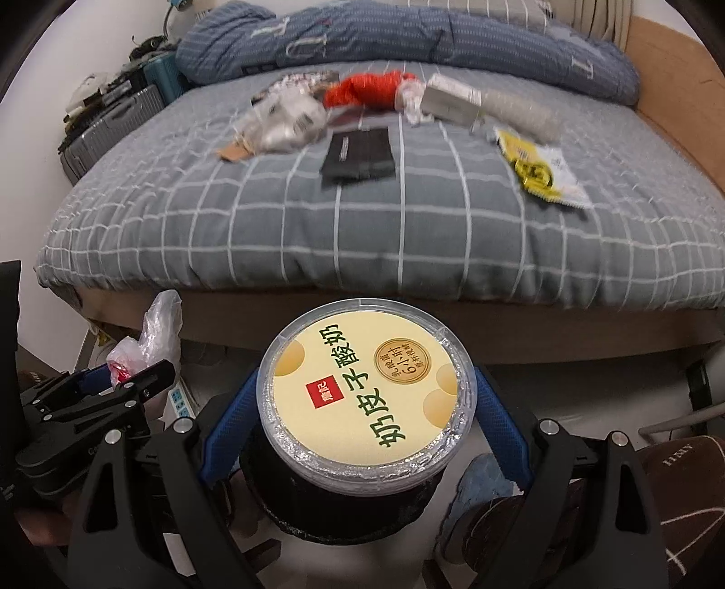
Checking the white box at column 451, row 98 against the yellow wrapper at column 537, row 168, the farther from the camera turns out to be the white box.
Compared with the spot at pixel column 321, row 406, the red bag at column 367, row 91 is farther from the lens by 18.5 cm.
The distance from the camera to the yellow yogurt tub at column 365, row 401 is 9.6 cm.
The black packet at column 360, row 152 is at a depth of 22.6 cm.
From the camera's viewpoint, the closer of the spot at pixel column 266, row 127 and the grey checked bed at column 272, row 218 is the grey checked bed at column 272, row 218.
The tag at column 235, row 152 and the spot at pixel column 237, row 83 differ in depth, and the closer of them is the tag at column 235, row 152.
